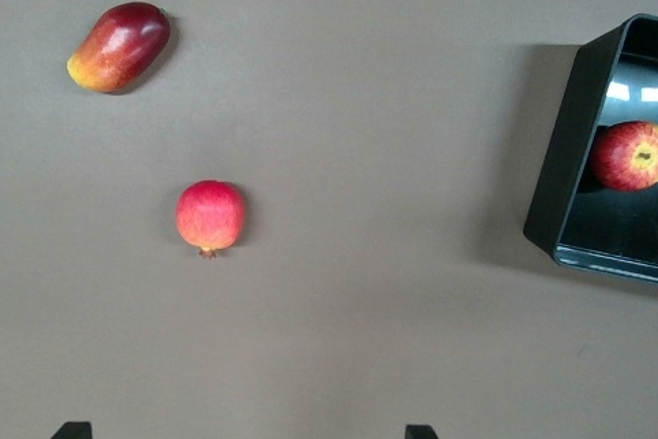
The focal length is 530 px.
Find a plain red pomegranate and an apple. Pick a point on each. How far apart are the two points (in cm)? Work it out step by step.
Plain red pomegranate: at (212, 211), depth ≈ 57.1 cm
Apple: at (634, 153), depth ≈ 53.8 cm
Difference across the image ≈ 44.0 cm
Depth difference = 57.1 - 53.8 = 3.3 cm
Distance = √(difference across the image² + depth difference²) = √(44.0² + 3.3²) = 44.1 cm
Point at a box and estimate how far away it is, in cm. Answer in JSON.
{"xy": [649, 69], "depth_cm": 58.5}
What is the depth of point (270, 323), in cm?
66.5
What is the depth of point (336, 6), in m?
0.58
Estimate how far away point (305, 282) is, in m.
0.65
